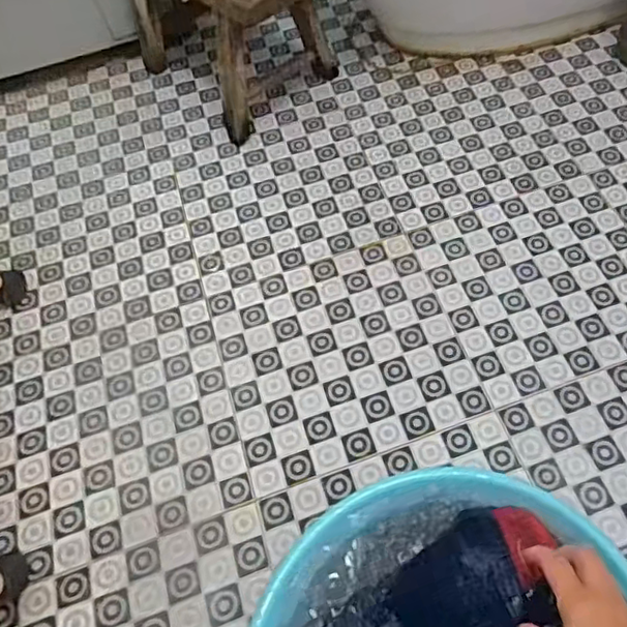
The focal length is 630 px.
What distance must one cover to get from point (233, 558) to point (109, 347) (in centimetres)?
33.9

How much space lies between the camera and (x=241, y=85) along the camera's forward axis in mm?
1000

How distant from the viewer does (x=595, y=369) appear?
32.0 centimetres

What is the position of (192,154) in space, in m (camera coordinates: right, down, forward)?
(-0.192, -0.270, 1.077)

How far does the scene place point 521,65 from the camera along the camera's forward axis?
3.500ft

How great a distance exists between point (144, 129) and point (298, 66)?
0.971 ft

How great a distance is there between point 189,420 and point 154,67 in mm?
713

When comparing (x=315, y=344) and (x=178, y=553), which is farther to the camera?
(x=315, y=344)

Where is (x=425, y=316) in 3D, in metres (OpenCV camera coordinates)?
(0.158, 0.001, 0.838)

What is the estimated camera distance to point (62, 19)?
116.8 centimetres

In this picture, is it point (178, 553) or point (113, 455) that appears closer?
point (178, 553)

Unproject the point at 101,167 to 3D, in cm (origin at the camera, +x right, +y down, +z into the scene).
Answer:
(-34.2, -24.8, 109.1)

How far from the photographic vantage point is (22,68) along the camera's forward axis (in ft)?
3.998

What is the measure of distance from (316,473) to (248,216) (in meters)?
0.418

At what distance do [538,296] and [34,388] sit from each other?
67.8cm

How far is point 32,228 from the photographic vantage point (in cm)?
104.0

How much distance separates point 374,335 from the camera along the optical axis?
0.835m

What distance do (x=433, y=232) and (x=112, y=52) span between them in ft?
2.527

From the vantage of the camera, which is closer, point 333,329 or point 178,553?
point 178,553

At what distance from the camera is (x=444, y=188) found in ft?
3.124

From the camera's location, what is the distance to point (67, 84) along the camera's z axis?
1.232 m
